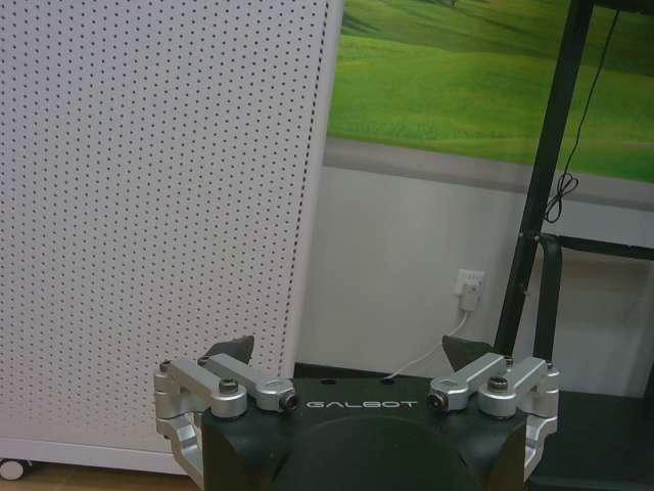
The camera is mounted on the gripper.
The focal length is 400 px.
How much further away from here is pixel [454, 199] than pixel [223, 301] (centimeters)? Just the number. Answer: 51.1
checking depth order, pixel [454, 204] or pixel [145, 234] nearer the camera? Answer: pixel [145, 234]
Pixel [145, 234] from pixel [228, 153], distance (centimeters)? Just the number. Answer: 20.0
